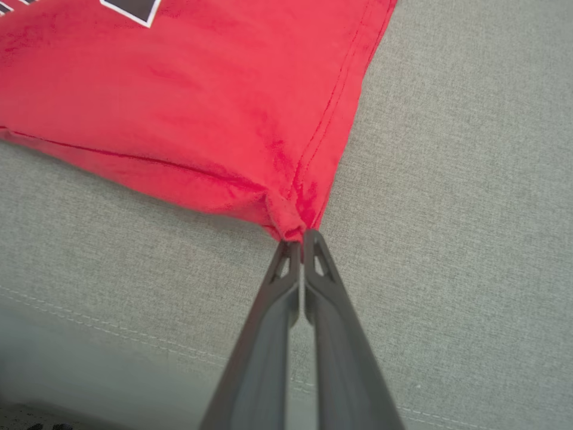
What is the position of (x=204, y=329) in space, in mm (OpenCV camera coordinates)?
(-52, 73, 185)

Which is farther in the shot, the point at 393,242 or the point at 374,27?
the point at 374,27

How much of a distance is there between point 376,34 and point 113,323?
0.282 m

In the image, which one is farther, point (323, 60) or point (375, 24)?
point (375, 24)

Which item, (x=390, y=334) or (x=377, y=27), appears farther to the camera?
(x=377, y=27)

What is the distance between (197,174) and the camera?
16.5cm

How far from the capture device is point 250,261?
187 mm

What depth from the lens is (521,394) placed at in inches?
7.08

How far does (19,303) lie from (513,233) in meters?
0.336

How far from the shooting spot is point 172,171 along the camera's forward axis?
166mm

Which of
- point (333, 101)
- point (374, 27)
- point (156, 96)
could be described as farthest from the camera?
point (374, 27)

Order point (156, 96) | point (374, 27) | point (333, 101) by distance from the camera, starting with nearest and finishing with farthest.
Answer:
point (156, 96)
point (333, 101)
point (374, 27)

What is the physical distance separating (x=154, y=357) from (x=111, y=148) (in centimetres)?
13.1

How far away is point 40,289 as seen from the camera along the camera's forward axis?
0.186 metres

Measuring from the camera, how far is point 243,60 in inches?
7.52

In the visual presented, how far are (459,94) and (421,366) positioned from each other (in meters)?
0.201

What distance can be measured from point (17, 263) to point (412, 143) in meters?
0.280

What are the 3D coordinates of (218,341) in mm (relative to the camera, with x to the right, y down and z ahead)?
(-43, 80, 184)

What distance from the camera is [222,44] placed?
0.192 m

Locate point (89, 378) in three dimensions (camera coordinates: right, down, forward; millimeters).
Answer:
(-129, 107, 189)

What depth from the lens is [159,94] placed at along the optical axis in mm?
174

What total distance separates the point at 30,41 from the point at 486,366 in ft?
1.168

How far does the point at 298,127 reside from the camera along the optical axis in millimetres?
183
